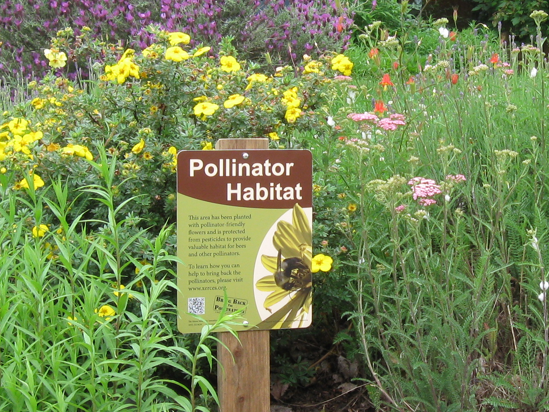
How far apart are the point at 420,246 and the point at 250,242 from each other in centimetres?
50

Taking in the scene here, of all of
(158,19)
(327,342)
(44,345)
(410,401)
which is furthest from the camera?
(158,19)

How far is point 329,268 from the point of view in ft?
9.05

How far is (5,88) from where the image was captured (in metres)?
5.03

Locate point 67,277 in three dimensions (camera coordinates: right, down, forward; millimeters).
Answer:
(-586, 200, 2858)

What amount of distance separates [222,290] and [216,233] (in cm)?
16

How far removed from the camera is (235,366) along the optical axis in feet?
9.21

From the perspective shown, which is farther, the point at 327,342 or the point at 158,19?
the point at 158,19

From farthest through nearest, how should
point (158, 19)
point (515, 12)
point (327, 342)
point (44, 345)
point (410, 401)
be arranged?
point (515, 12)
point (158, 19)
point (327, 342)
point (410, 401)
point (44, 345)

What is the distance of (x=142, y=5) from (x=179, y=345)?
13.0 ft

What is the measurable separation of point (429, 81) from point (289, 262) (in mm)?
1627

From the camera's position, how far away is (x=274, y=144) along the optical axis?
3.22 metres

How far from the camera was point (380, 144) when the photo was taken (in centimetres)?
347

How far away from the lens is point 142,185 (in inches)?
125

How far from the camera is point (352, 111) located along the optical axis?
3911mm

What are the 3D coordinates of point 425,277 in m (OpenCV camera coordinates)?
(0.47, 0.22, 2.99)

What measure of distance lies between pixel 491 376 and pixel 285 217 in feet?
2.54

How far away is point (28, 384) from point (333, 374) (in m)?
1.41

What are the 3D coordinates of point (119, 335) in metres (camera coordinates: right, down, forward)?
(-0.37, 0.31, 2.42)

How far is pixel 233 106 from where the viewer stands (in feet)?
10.1

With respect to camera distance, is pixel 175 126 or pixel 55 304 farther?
pixel 175 126

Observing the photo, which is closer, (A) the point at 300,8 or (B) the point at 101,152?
(B) the point at 101,152

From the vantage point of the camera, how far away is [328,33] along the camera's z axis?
22.0 ft
